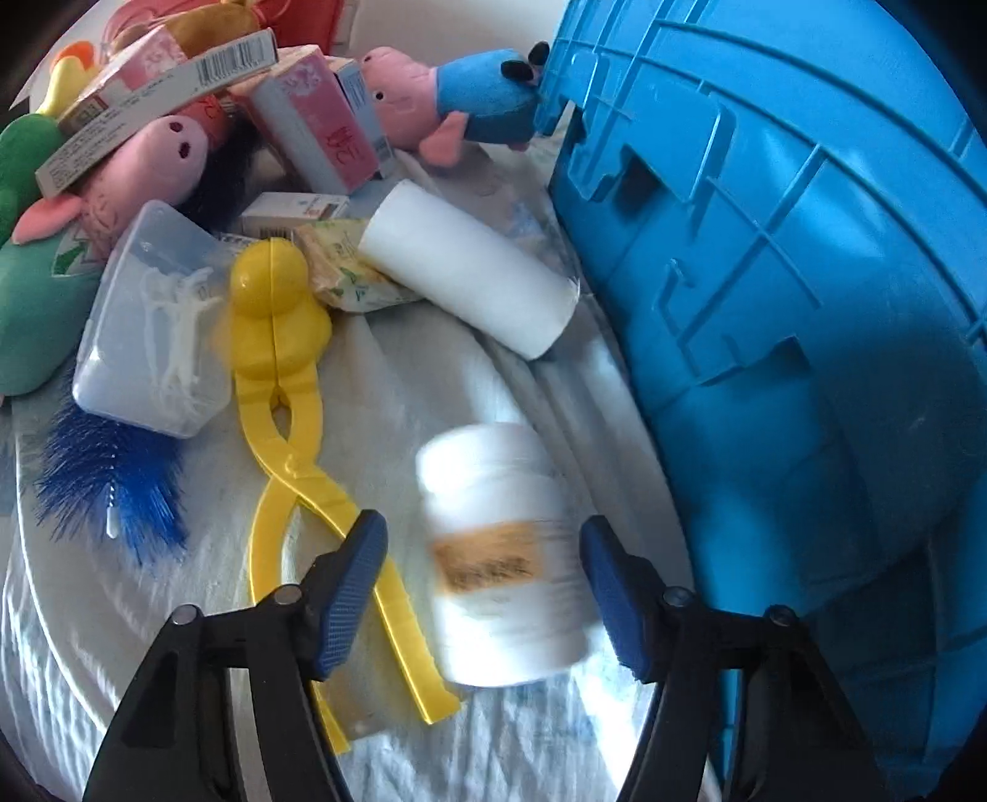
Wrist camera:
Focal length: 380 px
what is distance of the white roll located at [430, 246] to the camera
Reply in plain English.
Answer:
Relative to the camera, the white roll located at [430, 246] sits at a depth of 14.9 cm.
Do you know how wide the white medicine bottle located at [509, 597] is? Reply in plain English.
Answer:
Measured across, the white medicine bottle located at [509, 597] comes to 4.3 cm.
If I'm looking through this camera, how far away is the white medicine bottle located at [509, 597]? Reply in plain English.
Answer:
From where the picture was taken, the white medicine bottle located at [509, 597] is about 9.6 cm away.
